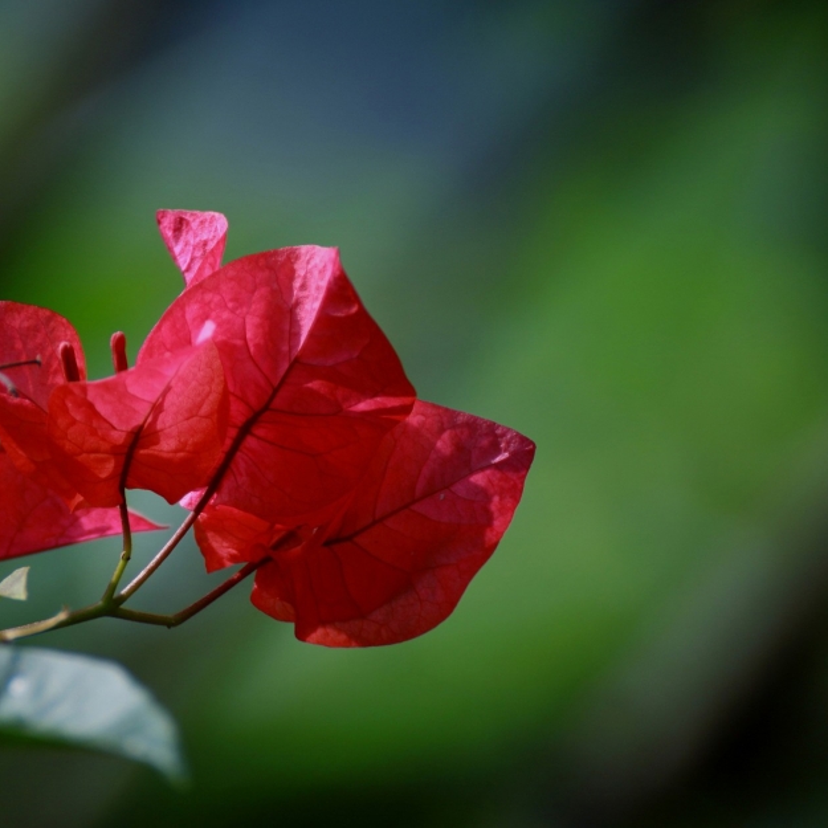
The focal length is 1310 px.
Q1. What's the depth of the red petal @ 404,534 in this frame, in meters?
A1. Somewhere near 0.189 m.

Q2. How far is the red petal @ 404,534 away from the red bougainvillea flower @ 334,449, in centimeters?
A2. Close to 2.0 cm.

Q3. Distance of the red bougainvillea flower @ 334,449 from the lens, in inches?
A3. The depth is 7.0 in.

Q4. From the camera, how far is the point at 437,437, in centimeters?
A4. Depth: 19.1 cm.

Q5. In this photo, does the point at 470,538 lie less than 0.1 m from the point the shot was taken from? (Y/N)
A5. N

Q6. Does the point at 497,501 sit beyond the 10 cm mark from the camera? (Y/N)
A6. Y

